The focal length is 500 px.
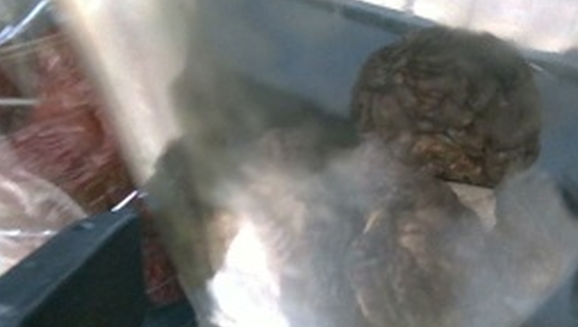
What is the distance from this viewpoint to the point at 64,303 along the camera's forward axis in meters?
0.07

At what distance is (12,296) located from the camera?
62 mm

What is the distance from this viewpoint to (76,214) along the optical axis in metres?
0.08

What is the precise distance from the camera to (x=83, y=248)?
0.07 meters

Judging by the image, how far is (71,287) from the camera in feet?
0.22

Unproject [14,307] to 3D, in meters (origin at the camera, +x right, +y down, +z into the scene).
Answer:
(-0.033, 0.017, 0.060)

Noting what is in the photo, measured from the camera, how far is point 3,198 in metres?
0.09

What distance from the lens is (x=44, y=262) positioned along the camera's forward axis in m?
0.07

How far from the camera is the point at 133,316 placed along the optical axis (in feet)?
0.28

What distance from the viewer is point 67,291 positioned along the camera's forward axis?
0.219 ft

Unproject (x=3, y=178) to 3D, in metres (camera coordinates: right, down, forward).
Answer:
(-0.050, 0.003, 0.089)
